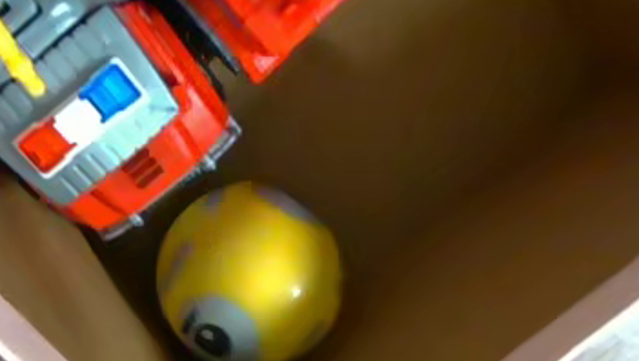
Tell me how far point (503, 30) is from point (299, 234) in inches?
4.36

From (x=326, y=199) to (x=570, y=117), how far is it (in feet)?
0.32

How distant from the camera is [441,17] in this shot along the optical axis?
216 millimetres

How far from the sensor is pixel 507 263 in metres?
0.17

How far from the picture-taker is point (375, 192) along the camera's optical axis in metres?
0.22

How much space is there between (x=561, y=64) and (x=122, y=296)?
17.7 centimetres

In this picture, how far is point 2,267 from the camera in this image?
123 mm

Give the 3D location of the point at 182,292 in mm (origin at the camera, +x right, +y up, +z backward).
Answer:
(-40, -33, -169)

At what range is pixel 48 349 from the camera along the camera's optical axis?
11.7 cm

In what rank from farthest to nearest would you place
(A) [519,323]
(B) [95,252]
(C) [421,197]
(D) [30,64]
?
(C) [421,197], (B) [95,252], (A) [519,323], (D) [30,64]

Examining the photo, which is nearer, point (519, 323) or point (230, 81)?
point (519, 323)

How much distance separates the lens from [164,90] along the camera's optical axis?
0.13 metres

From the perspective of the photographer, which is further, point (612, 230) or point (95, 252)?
point (95, 252)

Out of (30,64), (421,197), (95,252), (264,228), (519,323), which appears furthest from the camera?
(421,197)

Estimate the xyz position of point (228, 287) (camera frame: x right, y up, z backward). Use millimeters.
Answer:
(-26, -30, -165)

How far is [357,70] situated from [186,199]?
0.07 meters

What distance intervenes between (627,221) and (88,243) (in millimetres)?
162

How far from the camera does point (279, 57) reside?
0.532 feet

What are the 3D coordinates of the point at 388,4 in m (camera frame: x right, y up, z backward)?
(0.023, 0.060, -0.211)

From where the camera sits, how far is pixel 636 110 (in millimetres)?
204

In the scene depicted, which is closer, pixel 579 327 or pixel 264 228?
pixel 579 327

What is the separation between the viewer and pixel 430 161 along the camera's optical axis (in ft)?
0.73

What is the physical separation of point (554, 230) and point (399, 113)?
0.235ft
